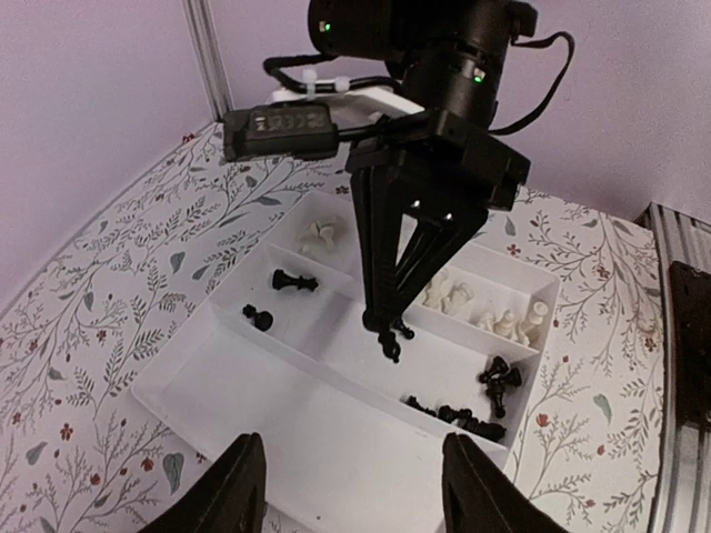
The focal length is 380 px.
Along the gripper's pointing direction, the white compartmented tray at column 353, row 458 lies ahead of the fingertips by 9.8 cm.
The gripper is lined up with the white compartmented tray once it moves 0.0 cm to the right and 14.4 cm down.
